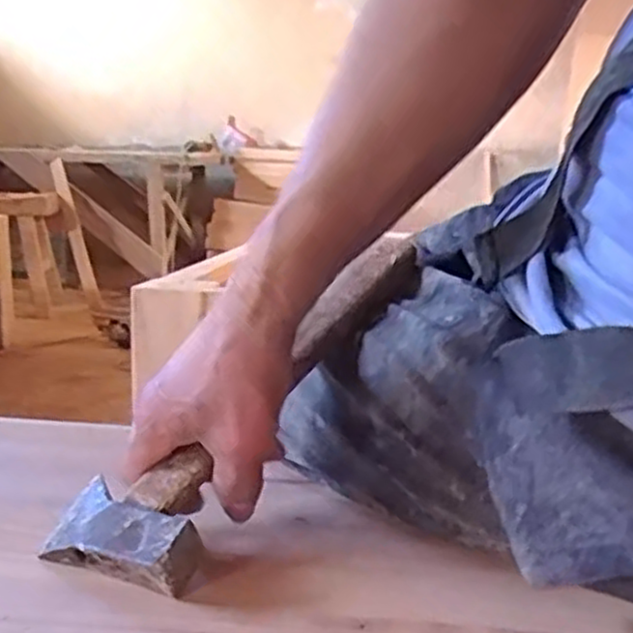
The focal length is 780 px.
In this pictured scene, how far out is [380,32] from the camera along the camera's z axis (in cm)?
37.9

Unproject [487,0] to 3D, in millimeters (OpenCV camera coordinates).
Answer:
(72, -133, 370)

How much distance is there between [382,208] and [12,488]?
298 millimetres

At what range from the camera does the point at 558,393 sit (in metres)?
0.314

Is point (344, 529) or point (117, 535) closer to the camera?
point (117, 535)

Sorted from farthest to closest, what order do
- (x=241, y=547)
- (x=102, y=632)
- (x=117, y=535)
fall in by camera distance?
(x=241, y=547), (x=117, y=535), (x=102, y=632)

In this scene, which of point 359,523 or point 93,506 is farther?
point 359,523

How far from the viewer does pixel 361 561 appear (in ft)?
1.413

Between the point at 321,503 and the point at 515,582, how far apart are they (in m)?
0.132

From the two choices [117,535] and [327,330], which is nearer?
[117,535]

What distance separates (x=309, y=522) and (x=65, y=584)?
0.159 metres

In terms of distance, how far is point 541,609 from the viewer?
0.388m

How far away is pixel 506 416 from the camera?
38.2 cm

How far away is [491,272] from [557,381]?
4.68 inches

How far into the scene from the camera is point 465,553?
0.447 metres

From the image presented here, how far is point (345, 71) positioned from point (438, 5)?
4.7 cm

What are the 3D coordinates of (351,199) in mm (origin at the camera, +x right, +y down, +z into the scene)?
(15, -54, 390)

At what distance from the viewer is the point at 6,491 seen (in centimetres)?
48.1

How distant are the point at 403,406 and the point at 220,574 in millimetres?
145

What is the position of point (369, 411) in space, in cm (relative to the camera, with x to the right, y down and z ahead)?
(3.1, 5.9, 46.9)

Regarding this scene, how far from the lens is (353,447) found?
0.481 m

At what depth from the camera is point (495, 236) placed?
428 millimetres

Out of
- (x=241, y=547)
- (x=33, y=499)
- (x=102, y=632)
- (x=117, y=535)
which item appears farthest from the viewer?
(x=33, y=499)
